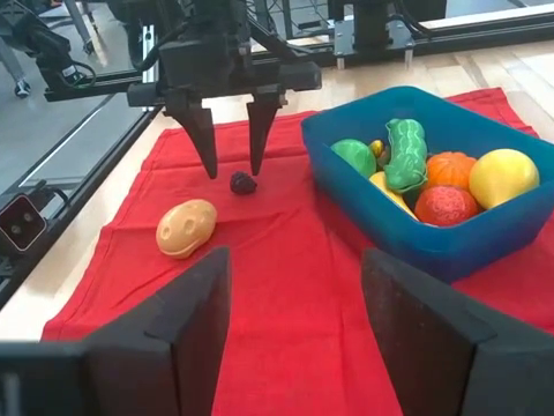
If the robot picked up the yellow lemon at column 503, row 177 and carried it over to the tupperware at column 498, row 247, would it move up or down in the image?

Down

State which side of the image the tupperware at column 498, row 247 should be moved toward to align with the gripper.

Left

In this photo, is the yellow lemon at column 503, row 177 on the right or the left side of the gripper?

Right

